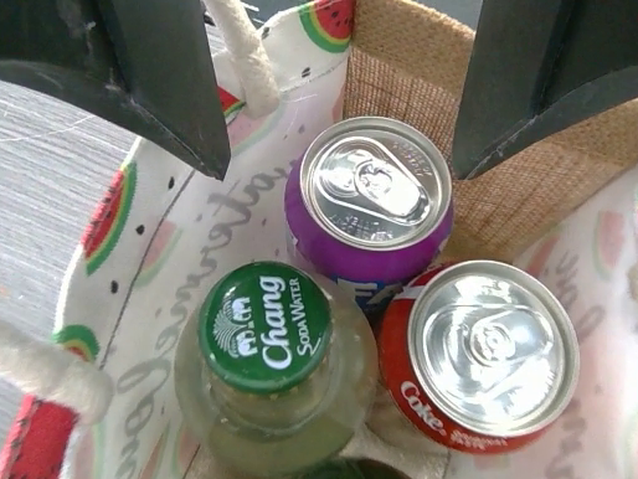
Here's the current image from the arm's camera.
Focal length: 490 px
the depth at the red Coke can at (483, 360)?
14.7 centimeters
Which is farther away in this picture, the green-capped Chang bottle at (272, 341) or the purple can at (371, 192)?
The purple can
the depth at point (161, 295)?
15.5 centimeters
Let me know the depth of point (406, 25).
15.8 centimeters
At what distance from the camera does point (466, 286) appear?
15.7 centimeters
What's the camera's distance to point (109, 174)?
29.9 centimeters
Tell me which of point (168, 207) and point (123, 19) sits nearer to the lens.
Point (123, 19)
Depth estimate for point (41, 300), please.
26.8 centimeters
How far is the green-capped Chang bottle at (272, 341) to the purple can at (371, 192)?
8.3 centimeters
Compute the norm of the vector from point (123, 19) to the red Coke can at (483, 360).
12.9 centimeters
